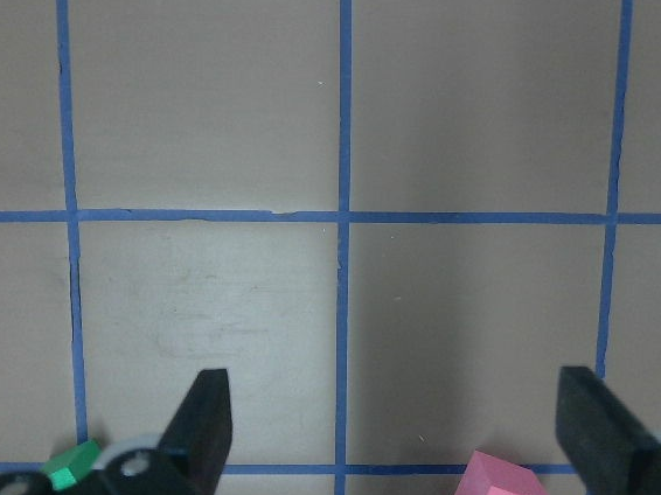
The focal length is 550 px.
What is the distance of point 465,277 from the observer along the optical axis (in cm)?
48.5

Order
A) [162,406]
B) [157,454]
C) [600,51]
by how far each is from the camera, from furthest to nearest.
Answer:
[162,406] → [600,51] → [157,454]

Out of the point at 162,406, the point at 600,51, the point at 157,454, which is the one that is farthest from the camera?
the point at 162,406

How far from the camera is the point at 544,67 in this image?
46.2 centimetres

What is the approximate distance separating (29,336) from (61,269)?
0.070m

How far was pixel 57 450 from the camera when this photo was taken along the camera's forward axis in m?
0.515

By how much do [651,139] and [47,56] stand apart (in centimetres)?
52.6

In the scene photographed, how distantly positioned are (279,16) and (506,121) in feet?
0.701

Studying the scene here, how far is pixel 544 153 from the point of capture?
18.54 inches

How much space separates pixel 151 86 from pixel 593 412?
1.467 ft

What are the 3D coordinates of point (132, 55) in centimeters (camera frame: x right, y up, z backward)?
(-16.8, 16.3, -47.0)

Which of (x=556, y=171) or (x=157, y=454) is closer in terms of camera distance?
(x=157, y=454)

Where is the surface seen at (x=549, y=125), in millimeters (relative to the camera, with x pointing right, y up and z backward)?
(191, 106, -468)

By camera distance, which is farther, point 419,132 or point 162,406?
point 162,406

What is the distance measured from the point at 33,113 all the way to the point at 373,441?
1.370 ft

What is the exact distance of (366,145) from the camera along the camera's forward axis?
474 mm

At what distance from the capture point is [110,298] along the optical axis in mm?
496

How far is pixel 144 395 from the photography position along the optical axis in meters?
0.506

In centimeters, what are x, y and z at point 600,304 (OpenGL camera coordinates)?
(24.5, -5.1, -48.5)

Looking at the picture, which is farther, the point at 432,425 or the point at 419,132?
the point at 432,425

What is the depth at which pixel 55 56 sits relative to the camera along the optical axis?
1.547 feet

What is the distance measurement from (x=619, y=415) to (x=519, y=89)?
405 mm

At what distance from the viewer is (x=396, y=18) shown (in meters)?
0.461
